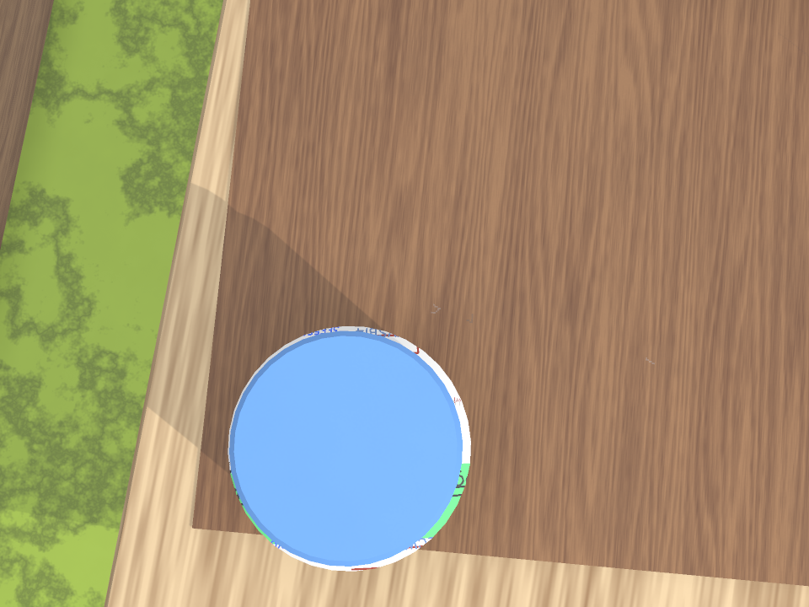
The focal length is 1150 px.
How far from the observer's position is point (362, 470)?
0.40 meters

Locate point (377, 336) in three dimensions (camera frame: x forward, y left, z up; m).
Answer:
(0.404, 0.009, -0.012)

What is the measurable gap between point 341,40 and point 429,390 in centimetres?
19.1

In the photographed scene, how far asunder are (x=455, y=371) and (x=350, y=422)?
106 millimetres

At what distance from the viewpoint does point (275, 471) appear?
1.303 ft

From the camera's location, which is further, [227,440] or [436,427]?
[227,440]

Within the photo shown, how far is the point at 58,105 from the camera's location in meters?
1.16

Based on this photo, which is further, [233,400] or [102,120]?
[102,120]

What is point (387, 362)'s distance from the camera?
0.40m

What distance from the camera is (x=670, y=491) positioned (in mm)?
489

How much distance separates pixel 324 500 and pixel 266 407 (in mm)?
38

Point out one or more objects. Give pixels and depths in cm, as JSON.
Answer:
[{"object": "jar", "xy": [349, 448], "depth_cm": 39.8}]

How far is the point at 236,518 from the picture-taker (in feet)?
1.61

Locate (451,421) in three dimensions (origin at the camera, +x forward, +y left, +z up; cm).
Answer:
(39.8, -1.6, -4.1)

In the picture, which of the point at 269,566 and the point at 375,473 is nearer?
the point at 375,473

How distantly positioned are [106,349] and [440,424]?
0.79 metres

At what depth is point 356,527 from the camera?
0.39 meters

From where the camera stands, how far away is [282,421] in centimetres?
39.9
